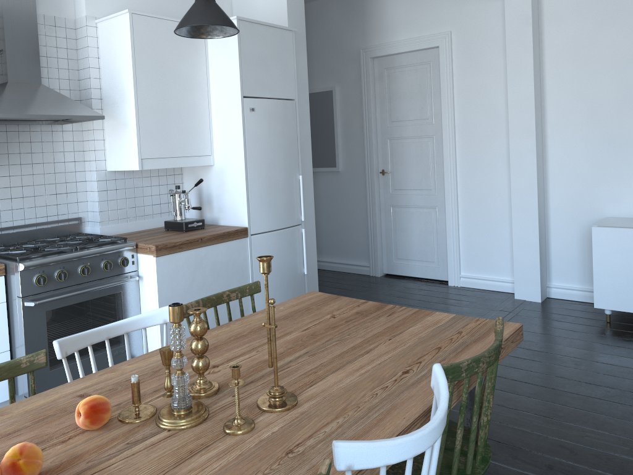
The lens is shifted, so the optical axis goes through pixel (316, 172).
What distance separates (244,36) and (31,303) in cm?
219

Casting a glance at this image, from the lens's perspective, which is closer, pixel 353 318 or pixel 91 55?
pixel 353 318

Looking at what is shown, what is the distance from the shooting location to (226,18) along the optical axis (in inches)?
125

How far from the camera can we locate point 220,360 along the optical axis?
72.4 inches

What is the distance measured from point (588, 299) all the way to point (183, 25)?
390cm

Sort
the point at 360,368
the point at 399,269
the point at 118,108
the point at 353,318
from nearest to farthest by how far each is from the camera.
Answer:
the point at 360,368
the point at 353,318
the point at 118,108
the point at 399,269

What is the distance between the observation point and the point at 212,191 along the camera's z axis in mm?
4111

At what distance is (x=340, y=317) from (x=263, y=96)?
2.19 meters

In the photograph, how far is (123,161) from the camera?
12.0ft

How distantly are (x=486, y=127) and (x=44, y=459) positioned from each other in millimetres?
4531

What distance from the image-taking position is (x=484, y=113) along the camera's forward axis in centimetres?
508

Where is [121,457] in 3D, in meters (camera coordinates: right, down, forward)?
(-0.46, 0.67, 1.28)

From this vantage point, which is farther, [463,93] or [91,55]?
[463,93]

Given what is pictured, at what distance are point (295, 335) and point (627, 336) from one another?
9.46ft

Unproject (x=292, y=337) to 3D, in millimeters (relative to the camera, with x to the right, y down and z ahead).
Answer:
(-89, 617, 2038)

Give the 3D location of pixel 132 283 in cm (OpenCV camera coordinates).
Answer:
(-114, 69, 337)

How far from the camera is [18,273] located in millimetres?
2856

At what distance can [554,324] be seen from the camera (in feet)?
13.5

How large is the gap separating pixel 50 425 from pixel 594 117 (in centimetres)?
443

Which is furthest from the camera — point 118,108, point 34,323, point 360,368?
point 118,108

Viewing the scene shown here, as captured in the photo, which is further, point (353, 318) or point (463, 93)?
point (463, 93)

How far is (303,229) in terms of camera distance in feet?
14.2

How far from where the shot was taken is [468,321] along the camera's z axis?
211cm
